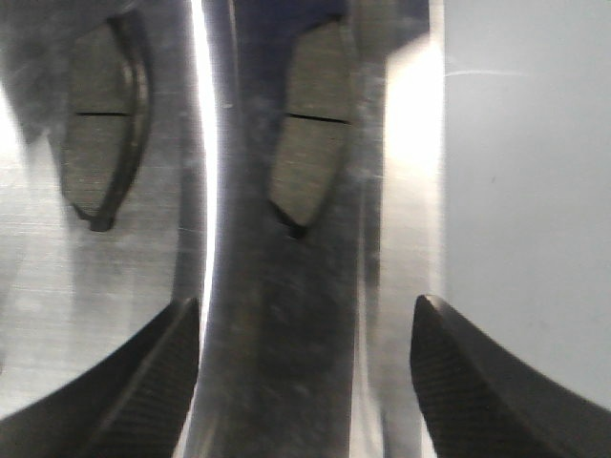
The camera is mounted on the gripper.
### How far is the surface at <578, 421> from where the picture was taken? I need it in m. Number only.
0.061

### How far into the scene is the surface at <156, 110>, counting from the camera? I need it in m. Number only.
0.256

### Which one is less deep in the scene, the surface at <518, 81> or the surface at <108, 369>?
surface at <108, 369>

